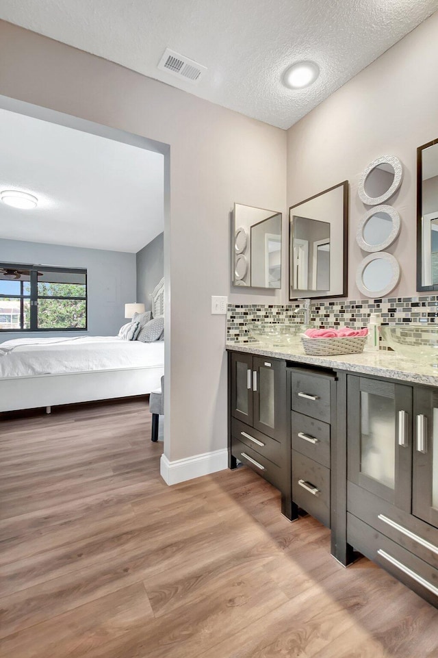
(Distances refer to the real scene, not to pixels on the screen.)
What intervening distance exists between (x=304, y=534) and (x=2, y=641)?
1.21 metres

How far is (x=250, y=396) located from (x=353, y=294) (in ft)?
2.97

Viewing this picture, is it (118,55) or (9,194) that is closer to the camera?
(118,55)

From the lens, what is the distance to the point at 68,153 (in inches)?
111

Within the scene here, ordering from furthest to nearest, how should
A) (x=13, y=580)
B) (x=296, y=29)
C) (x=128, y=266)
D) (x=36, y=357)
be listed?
1. (x=128, y=266)
2. (x=36, y=357)
3. (x=296, y=29)
4. (x=13, y=580)

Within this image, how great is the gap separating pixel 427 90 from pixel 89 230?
5.01 metres

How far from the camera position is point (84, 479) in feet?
6.46

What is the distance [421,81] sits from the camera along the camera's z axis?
147 centimetres

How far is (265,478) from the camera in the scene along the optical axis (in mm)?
1703

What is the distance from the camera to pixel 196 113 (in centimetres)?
194

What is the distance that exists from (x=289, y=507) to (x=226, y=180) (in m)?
2.04

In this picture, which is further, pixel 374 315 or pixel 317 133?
pixel 317 133

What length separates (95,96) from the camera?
164cm

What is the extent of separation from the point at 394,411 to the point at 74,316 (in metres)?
6.57

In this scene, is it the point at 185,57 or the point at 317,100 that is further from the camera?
the point at 317,100

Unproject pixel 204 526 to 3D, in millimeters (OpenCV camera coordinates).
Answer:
(-71, 998, 1492)

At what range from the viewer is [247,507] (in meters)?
1.65

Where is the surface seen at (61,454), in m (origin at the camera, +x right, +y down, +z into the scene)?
(-1.26, 1.00, 2.36)

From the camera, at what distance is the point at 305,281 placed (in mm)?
2131

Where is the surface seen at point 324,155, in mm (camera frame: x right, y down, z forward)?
(707, -1166, 1991)

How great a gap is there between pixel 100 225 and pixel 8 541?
180 inches

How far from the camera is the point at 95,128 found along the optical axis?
1.69m

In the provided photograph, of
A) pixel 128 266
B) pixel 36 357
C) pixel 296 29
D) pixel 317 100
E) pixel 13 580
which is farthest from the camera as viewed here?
pixel 128 266
